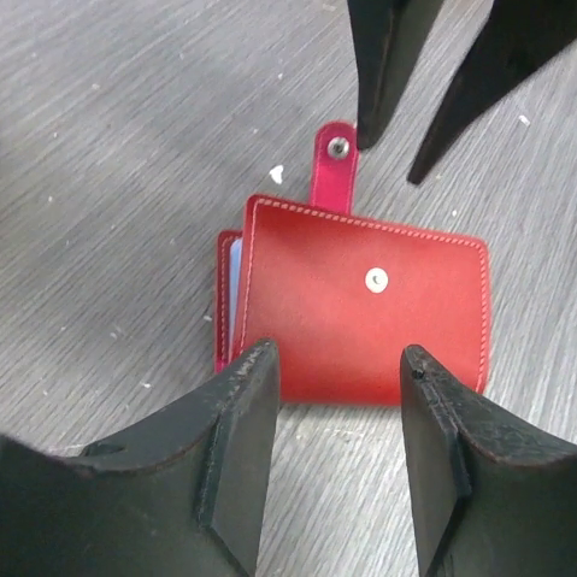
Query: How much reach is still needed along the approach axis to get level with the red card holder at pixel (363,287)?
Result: ~42mm
